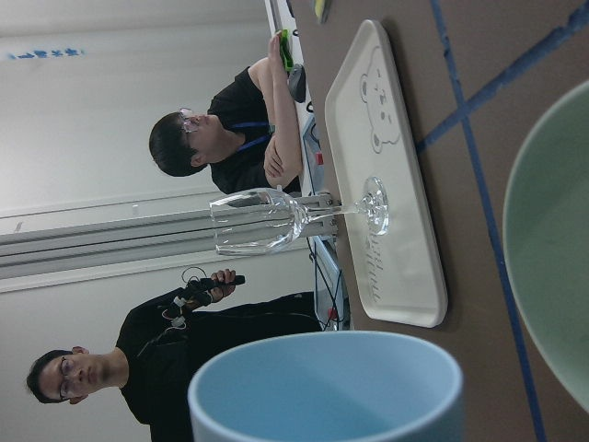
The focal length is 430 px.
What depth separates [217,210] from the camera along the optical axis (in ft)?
1.52

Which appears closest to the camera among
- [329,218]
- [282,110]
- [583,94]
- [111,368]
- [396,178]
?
[583,94]

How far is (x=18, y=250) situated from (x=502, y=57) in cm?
63.7

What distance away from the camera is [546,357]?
0.20m

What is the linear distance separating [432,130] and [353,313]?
38.2cm

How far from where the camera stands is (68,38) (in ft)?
7.42

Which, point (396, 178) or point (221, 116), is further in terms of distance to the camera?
point (221, 116)

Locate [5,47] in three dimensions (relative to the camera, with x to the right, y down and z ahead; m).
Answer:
(-1.496, -0.909, 2.194)

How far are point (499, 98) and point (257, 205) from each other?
0.26 metres

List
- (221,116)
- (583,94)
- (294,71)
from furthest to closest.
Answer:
1. (221,116)
2. (294,71)
3. (583,94)

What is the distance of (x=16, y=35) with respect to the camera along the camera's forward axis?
2.21m

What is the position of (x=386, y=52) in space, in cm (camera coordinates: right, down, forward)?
(8.9, -16.4, 41.2)

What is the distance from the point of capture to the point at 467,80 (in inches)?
12.34

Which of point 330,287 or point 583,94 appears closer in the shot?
point 583,94

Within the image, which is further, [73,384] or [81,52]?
[81,52]

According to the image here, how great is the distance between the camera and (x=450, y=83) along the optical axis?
335 millimetres

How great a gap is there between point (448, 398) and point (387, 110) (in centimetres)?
36.3

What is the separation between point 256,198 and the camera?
0.47m

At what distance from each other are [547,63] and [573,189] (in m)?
0.09

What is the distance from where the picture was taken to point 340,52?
22.35 inches

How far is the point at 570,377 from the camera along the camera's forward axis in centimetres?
18.6

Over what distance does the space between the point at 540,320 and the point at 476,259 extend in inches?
5.37

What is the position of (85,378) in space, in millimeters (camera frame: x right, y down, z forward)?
(-783, 577, 1594)
